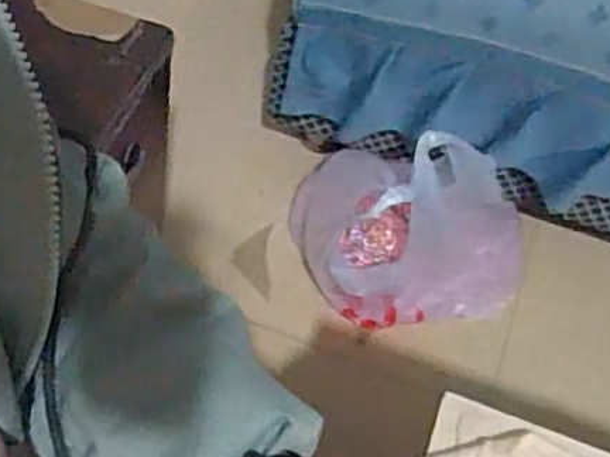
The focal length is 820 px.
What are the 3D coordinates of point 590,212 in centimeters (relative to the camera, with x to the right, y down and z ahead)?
(35.2, -2.0, 108.9)

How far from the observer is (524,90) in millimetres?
931

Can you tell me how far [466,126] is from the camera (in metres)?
1.007

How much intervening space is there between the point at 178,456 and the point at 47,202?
111 mm

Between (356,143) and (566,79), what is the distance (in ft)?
1.010

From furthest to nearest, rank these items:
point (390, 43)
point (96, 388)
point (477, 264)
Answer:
point (477, 264)
point (390, 43)
point (96, 388)

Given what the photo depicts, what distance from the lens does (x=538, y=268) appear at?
1179 millimetres

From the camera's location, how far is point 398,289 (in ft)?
3.510

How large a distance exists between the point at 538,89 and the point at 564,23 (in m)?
0.085

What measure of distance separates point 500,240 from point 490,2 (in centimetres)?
35.2

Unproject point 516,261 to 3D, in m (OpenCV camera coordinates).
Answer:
(0.275, 0.045, 1.139)

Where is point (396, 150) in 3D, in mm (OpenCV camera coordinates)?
(117, -104, 1124)

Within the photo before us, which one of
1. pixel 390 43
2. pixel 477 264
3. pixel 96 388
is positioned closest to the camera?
pixel 96 388

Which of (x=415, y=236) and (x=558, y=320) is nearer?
(x=415, y=236)

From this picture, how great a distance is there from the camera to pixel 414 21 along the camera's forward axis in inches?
35.36

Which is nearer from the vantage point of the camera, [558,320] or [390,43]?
[390,43]

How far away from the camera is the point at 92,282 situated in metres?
0.344

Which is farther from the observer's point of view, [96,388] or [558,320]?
[558,320]

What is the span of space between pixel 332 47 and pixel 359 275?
27.0cm

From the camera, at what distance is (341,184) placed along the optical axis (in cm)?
107.4

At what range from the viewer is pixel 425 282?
1.076m

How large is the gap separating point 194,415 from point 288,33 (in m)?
0.767

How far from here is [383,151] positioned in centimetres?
112.8
